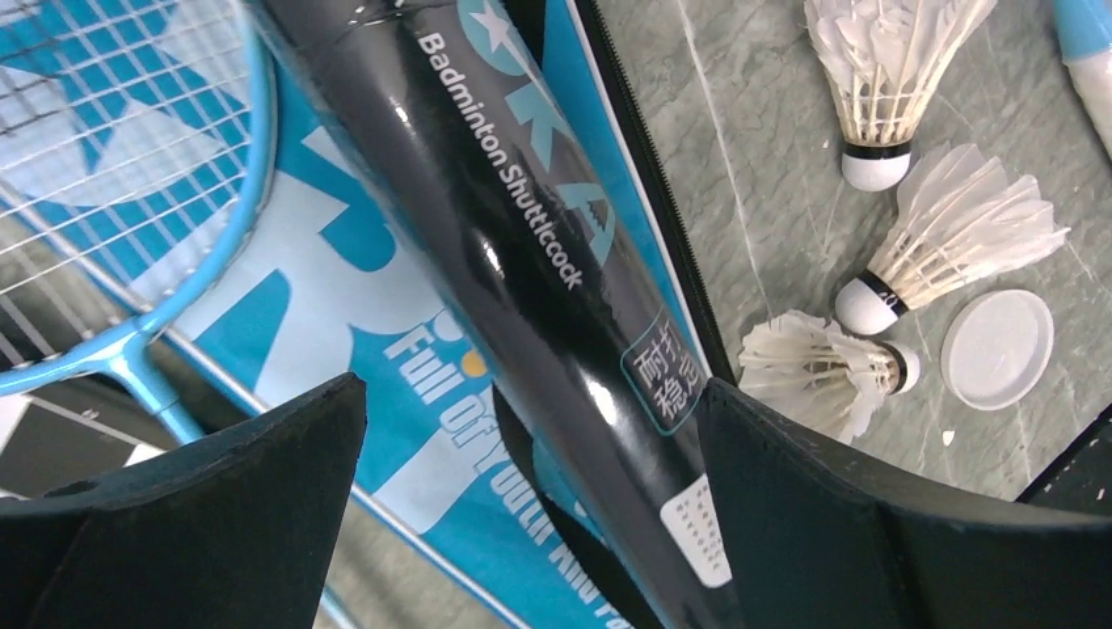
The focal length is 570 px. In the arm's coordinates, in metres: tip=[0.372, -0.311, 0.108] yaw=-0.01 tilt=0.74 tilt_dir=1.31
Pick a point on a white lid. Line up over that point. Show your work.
White lid: at (998, 346)
Where the gripper would land: (514, 357)
Offset right in the image ≈ 0.274 m
Offset up in the image ≈ -0.021 m
Image right, in the arm's axes = (cos(yaw), sin(yaw)) = (cos(-0.01), sin(-0.01)) = (1.000, -0.010)
Image up, in the arm's axes = (-sin(yaw), cos(yaw)) = (0.010, 1.000)
Move = offset right × image right + offset up × image up = 0.274 × (1.000, -0.010) + (-0.021) × (0.010, 1.000) = (0.274, -0.024) m
Goal = tip + move = (0.372, -0.311) + (0.274, -0.024) = (0.646, -0.335) m
Length of the move = √(0.274² + (-0.024)²) = 0.275 m
Lined up before the move (within 0.02 m)? 0.275 ≥ 0.02, so no
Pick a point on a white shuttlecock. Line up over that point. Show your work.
White shuttlecock: at (974, 228)
Where the gripper would land: (514, 357)
Offset right in the image ≈ 0.192 m
Offset up in the image ≈ 0.042 m
Image right, in the arm's axes = (cos(yaw), sin(yaw)) = (cos(-0.01), sin(-0.01)) = (1.000, -0.010)
Image up, in the arm's axes = (-sin(yaw), cos(yaw)) = (0.010, 1.000)
Move = offset right × image right + offset up × image up = 0.192 × (1.000, -0.010) + 0.042 × (0.010, 1.000) = (0.192, 0.040) m
Goal = tip + move = (0.372, -0.311) + (0.192, 0.040) = (0.564, -0.271) m
Length of the move = √(0.192² + 0.040²) = 0.196 m
Lined up before the move (within 0.02 m)? 0.196 ≥ 0.02, so no
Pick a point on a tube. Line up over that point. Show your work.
Tube: at (415, 71)
Where the gripper would land: (514, 357)
Offset right in the image ≈ -0.028 m
Offset up in the image ≈ 0.081 m
Image right, in the arm's axes = (cos(yaw), sin(yaw)) = (cos(-0.01), sin(-0.01)) = (1.000, -0.010)
Image up, in the arm's axes = (-sin(yaw), cos(yaw)) = (0.010, 1.000)
Move = offset right × image right + offset up × image up = -0.028 × (1.000, -0.010) + 0.081 × (0.010, 1.000) = (-0.027, 0.081) m
Goal = tip + move = (0.372, -0.311) + (-0.027, 0.081) = (0.345, -0.230) m
Length of the move = √((-0.027)² + 0.081²) = 0.085 m
Lined up before the move (within 0.02 m)? 0.085 ≥ 0.02, so no
